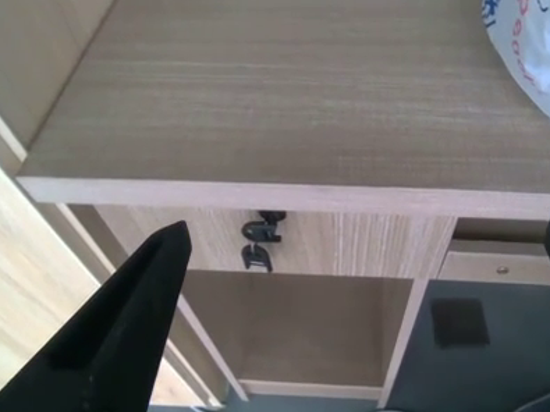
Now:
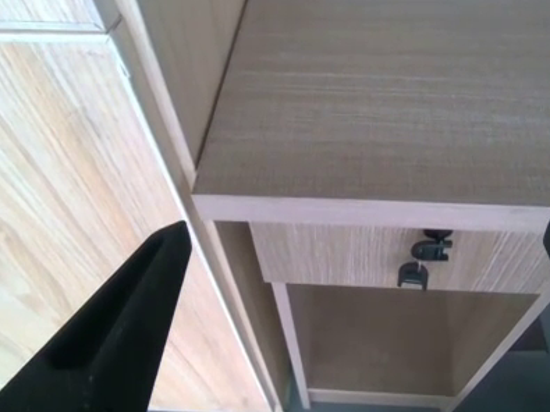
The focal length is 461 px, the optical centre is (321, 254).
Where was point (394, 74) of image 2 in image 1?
[239, 62]
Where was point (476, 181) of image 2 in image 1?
[290, 162]
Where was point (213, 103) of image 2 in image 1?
[59, 92]
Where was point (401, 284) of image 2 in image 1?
[249, 267]
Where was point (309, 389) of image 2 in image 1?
[241, 380]
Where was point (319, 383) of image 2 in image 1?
[252, 374]
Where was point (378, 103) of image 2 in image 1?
[215, 90]
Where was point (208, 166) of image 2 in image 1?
[39, 150]
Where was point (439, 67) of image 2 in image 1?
[283, 55]
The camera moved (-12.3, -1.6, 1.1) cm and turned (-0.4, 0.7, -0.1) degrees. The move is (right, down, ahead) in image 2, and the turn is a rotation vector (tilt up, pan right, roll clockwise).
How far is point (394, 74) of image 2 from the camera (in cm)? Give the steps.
Same point in image 1: (239, 62)
Lens distortion: small
Without the rotation = (239, 62) rotated by (0.4, -0.7, 0.1) degrees = (233, 58)
Disparity in x = 233 − 394 = -161 px
Pixels from centre = 233 − 321 = -88 px
Depth = (focal length × move right − pixels from centre × move ahead) ÷ disparity = (461 × (-12.3) − (-88) × 1.1) ÷ (-161) = (-5670.3 − (-96.8)) ÷ (-161) = -5573.5 ÷ (-161) = 34.6 cm
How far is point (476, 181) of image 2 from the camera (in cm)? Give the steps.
Same point in image 1: (290, 162)
Lens distortion: small
Without the rotation = (290, 162) rotated by (0.4, -0.7, 0.1) degrees = (284, 159)
Disparity in x = 284 − 476 = -192 px
Pixels from centre = 284 − 321 = -37 px
Depth = (focal length × move right − pixels from centre × move ahead) ÷ disparity = (461 × (-12.3) − (-37) × 1.1) ÷ (-192) = (-5670.3 − (-40.7)) ÷ (-192) = -5629.6 ÷ (-192) = 29.3 cm
